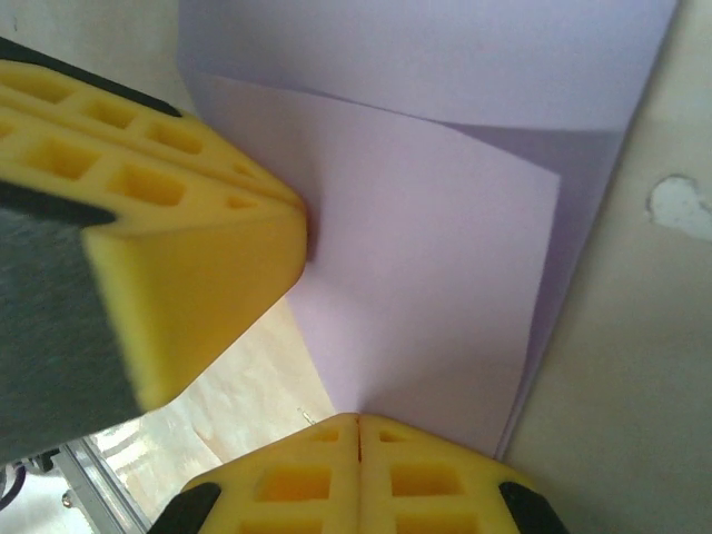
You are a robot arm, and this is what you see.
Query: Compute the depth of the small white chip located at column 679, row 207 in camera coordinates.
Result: ~2.0 inches.
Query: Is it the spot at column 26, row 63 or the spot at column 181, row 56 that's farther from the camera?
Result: The spot at column 181, row 56.
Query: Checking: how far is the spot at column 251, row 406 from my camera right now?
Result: ~4.8 inches.
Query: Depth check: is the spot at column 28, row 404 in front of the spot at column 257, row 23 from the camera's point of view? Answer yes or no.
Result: Yes.
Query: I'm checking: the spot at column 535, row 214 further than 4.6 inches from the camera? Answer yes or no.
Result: No.
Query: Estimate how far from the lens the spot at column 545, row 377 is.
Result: ~2.6 inches.
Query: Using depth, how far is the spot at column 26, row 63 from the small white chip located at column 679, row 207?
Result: ~4.3 inches.
